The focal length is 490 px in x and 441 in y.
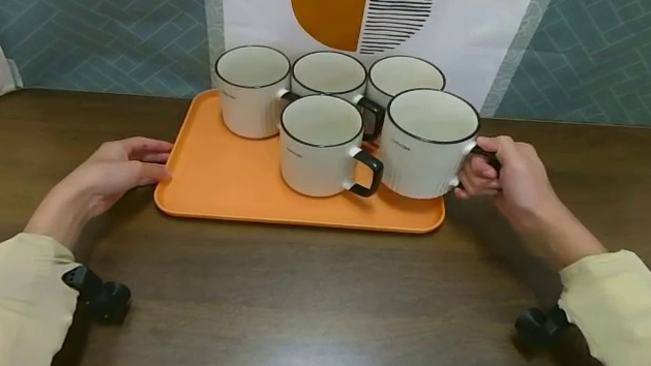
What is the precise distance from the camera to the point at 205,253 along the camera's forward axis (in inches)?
19.09

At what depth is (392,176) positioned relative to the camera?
491 mm

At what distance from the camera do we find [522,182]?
40.5 cm

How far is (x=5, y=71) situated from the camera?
583 millimetres

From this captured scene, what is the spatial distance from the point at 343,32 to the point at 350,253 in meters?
0.273

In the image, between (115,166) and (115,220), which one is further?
(115,220)

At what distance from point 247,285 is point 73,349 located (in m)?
0.151

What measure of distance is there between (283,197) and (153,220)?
0.135m

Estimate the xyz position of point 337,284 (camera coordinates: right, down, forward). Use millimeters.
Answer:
(11, 105, 466)

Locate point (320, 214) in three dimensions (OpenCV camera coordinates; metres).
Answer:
(-0.005, 0.037, 0.515)

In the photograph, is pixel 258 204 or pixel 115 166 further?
pixel 258 204

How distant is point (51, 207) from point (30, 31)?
0.283m

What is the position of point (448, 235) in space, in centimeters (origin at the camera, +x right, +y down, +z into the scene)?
(12.6, 5.9, 50.5)

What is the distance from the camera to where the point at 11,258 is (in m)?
0.358

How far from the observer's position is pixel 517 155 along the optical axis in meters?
0.409

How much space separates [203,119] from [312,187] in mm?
177

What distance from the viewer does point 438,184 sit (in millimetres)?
485

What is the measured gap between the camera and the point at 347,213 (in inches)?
20.33

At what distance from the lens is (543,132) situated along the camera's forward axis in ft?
2.086

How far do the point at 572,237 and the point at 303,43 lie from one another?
1.179 ft
